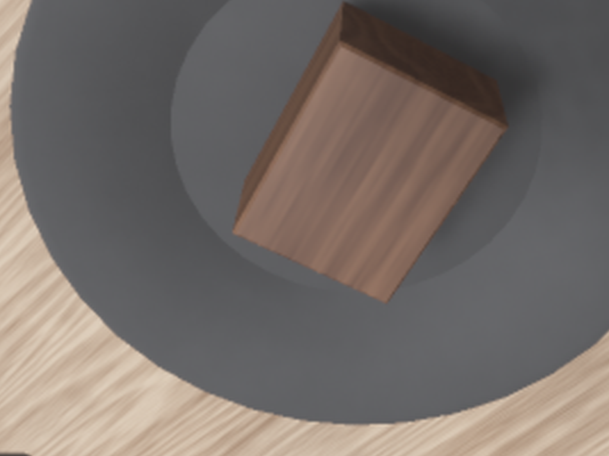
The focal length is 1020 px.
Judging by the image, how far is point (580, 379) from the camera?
0.951 feet

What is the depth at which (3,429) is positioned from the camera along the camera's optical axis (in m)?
0.313

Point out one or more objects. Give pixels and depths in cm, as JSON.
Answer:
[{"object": "block", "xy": [370, 153], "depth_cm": 22.2}, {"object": "plate", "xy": [236, 26], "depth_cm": 23.8}]

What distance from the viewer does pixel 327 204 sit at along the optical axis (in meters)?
0.230

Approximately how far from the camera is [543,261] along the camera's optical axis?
0.849 feet

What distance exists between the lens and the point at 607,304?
25.7 cm

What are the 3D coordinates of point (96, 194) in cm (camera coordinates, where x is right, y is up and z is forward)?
(-5.1, 0.8, 25.4)

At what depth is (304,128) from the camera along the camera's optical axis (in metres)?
0.220

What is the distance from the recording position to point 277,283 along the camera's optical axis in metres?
0.273

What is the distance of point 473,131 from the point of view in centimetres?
21.8
